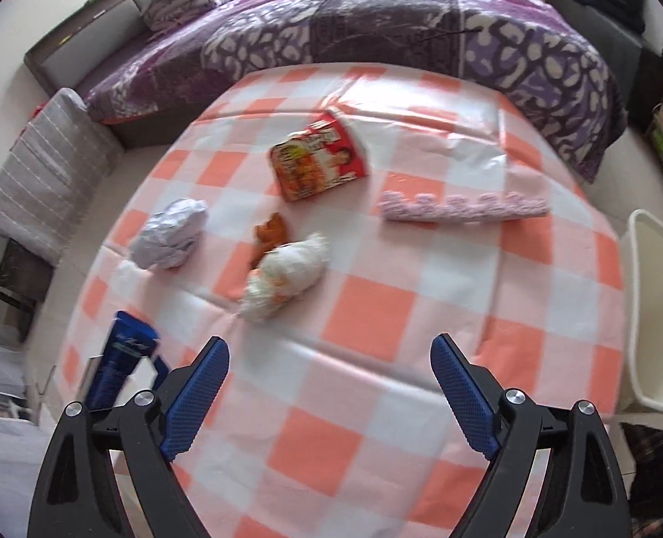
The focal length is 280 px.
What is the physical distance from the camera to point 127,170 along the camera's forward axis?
3.019 ft

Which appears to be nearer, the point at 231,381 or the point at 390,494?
the point at 390,494

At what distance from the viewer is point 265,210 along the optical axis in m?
0.268

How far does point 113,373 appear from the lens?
19.6cm

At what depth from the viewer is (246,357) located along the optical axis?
0.692 ft

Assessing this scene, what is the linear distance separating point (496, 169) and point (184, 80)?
73.2 centimetres

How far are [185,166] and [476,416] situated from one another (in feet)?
1.337

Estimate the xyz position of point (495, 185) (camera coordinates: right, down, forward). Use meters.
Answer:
(0.149, -0.075, 0.218)

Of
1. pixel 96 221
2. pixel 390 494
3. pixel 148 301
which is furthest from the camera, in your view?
pixel 96 221

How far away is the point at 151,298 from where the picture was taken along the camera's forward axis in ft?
0.843

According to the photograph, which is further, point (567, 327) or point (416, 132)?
point (416, 132)

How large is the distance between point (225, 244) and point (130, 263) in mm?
150

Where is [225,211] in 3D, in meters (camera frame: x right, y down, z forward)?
(-0.112, -0.061, 0.280)

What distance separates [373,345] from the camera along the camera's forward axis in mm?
195

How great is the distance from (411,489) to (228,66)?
2.421 feet

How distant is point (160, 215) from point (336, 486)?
27.6 cm

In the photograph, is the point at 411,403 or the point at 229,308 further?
the point at 229,308

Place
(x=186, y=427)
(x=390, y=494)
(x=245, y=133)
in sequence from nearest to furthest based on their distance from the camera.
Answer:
(x=186, y=427) < (x=390, y=494) < (x=245, y=133)

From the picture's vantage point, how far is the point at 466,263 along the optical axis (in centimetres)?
20.3

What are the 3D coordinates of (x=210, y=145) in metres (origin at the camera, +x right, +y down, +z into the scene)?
(-0.168, -0.172, 0.339)

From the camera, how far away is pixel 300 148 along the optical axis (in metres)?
0.226

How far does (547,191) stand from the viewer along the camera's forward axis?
0.209 meters

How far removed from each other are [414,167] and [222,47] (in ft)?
1.741
